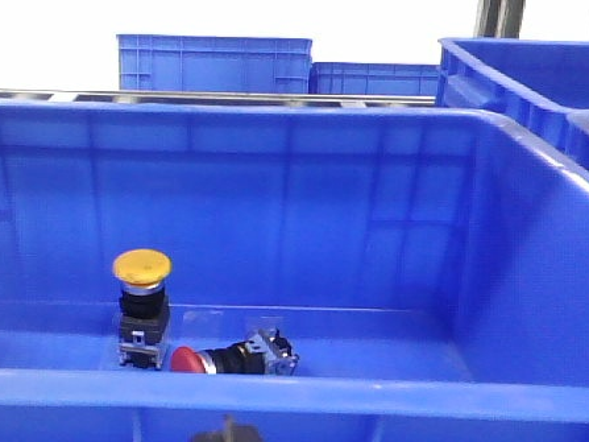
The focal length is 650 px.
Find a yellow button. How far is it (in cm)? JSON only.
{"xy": [141, 268], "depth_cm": 42.6}
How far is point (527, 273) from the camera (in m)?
0.381
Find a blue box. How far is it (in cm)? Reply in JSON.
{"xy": [156, 63], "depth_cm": 146.7}
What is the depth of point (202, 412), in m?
0.183
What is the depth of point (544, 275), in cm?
36.1
